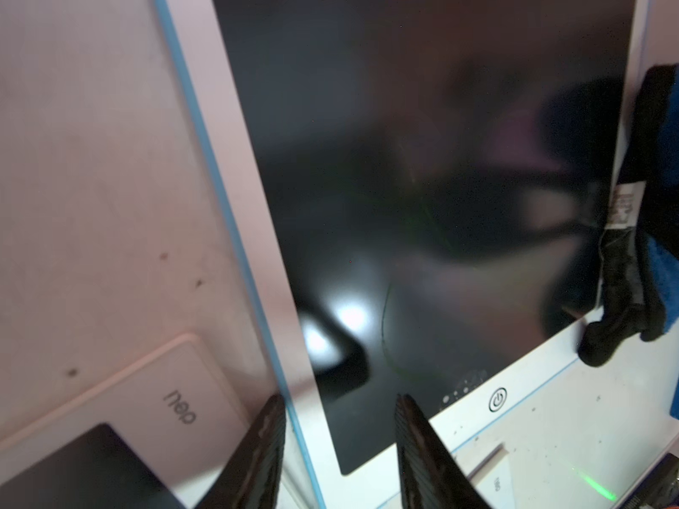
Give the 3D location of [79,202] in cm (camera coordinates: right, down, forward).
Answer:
(-5.6, -1.0, 6.0)

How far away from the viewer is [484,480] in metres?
0.162

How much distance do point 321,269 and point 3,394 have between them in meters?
0.077

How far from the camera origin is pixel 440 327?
116 mm

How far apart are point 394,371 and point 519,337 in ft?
0.248

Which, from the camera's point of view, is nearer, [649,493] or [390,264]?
[390,264]

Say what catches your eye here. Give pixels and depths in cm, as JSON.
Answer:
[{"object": "faint green stroke", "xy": [383, 337], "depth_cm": 10.4}]

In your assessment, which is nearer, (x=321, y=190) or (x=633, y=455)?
(x=321, y=190)

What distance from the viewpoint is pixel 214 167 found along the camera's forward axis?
6.9 cm

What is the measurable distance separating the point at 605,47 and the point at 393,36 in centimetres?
10.4

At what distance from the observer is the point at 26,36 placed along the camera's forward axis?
5.1cm

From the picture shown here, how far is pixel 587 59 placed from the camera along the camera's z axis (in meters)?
0.114

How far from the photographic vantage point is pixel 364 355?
102mm

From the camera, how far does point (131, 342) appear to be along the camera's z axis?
71 mm

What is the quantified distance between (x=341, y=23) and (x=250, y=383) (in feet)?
0.323

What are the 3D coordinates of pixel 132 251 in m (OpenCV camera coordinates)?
(-0.049, -0.001, 0.067)

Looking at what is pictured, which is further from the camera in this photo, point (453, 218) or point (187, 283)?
point (453, 218)

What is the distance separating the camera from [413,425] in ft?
0.256
